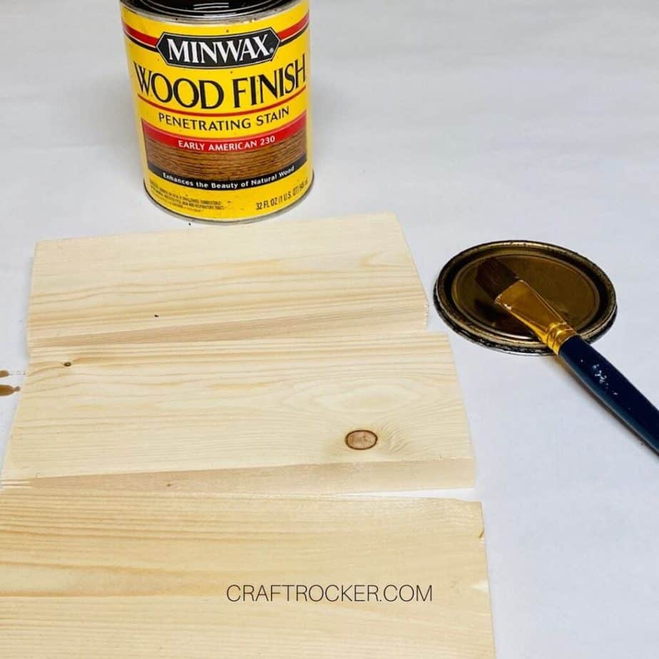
Q: Give an estimate of the distance between the stained brush bristles @ (495, 277) and the surface at (94, 162).
a. 196 mm
b. 130 mm
c. 295 mm
A: c
Q: Depth of the metal can lid @ (543, 274) from the viewer?
a. 825 mm
b. 1184 mm
A: a
Q: If you measured from the camera, would the surface at (648, 171) or the gold metal ferrule be closer?
a. the gold metal ferrule
b. the surface at (648, 171)
A: a
Q: distance from camera to the surface at (595, 115)?
a. 1901 mm
b. 269 mm
c. 991 mm
d. 516 mm
A: c
Q: please estimate depth for the stained brush bristles
a. 789 mm
b. 1144 mm
c. 1659 mm
A: a
Q: Can you tell me whether the surface at (94, 162) or the pine wood board @ (227, 282) is closer to the camera?
a. the surface at (94, 162)
b. the pine wood board @ (227, 282)
A: b
